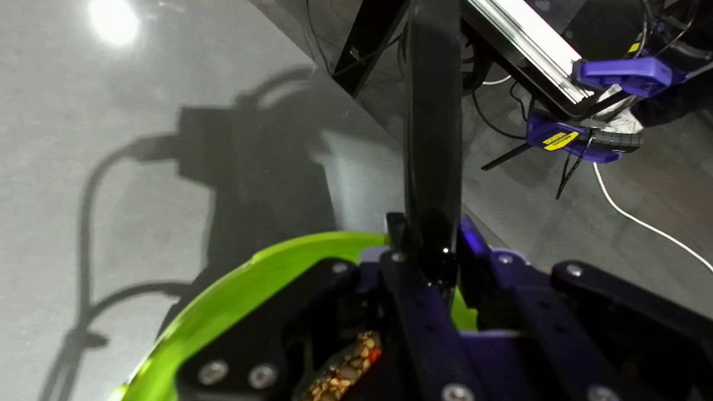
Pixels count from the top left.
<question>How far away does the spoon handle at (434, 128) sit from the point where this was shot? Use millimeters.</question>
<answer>147 mm</answer>
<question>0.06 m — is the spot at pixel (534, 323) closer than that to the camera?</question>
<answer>No</answer>
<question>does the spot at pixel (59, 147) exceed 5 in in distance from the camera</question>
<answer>Yes</answer>
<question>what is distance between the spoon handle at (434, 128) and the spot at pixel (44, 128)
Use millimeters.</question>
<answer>230 mm</answer>
